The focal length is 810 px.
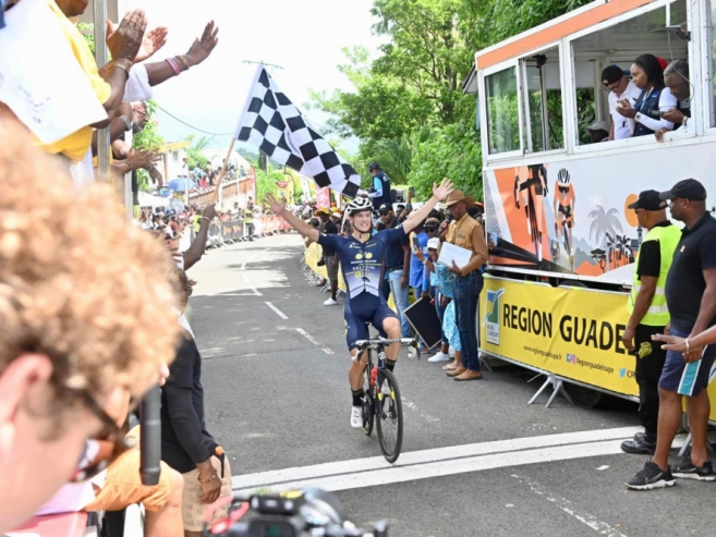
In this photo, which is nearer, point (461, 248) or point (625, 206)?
point (625, 206)

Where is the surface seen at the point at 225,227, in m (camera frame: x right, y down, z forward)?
(-8.36, -2.60, 50.55)

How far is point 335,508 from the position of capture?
132 centimetres

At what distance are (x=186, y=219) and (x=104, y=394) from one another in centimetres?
2902

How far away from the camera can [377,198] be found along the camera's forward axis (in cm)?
1570

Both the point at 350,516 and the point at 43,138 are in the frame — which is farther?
the point at 350,516

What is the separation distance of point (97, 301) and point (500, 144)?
9400mm

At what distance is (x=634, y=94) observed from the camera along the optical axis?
312 inches

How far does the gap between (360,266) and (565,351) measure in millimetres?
2560

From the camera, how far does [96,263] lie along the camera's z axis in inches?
38.5

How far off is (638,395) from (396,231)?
2699 millimetres

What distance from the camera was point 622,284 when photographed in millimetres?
7782

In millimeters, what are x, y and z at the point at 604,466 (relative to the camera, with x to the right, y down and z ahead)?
(1934, 1558, 6366)

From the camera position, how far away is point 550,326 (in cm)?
887

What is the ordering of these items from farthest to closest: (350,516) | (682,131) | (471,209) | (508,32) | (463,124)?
(463,124) > (508,32) > (471,209) > (682,131) > (350,516)

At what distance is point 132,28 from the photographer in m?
3.07

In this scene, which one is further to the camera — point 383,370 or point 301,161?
point 301,161

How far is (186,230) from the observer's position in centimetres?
4123

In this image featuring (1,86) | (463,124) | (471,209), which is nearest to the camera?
(1,86)

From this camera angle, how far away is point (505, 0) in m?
14.6

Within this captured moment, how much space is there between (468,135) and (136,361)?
1662 cm

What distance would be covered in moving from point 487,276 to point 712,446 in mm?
3967

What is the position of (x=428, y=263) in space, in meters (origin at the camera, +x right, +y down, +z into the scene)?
(1.03, -0.08, 11.76)
